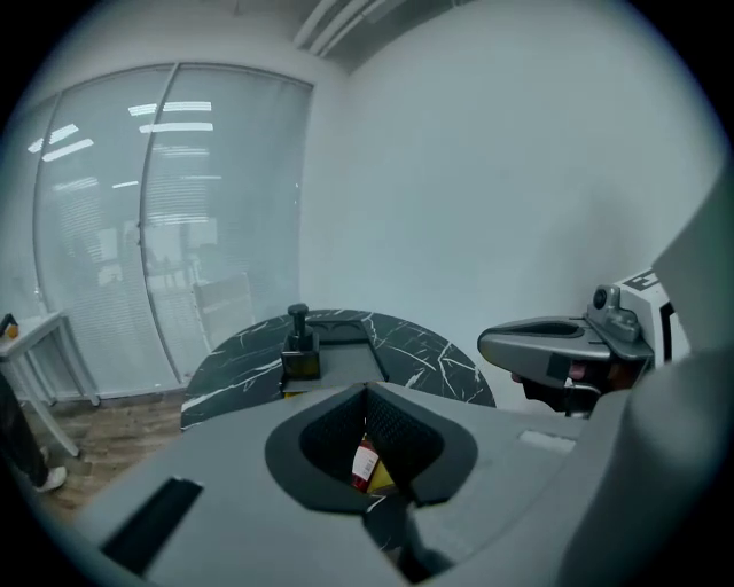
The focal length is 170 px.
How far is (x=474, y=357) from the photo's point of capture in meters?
0.597

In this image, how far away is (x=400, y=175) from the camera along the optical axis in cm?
77.0

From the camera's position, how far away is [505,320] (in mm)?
501

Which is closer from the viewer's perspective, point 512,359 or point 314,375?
point 512,359

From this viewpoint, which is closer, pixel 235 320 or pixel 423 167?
pixel 423 167

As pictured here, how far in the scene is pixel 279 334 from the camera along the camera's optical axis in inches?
22.48

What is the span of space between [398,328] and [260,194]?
1.230 metres

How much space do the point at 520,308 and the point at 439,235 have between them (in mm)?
415

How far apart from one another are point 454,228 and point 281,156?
125.7 cm

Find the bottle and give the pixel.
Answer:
[364, 463]

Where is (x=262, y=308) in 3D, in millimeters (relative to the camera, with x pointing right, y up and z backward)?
(-816, -117, -1215)

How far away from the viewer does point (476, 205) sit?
1.772 ft

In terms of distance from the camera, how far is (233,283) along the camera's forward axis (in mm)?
796

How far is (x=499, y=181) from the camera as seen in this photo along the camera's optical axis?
1.501 feet

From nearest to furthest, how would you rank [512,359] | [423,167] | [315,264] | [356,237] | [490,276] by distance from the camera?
[512,359] → [490,276] → [423,167] → [356,237] → [315,264]

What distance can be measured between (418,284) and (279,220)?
1059 millimetres

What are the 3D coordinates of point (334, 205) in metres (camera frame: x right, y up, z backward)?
(-0.248, 0.658, -1.195)

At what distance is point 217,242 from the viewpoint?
899 mm
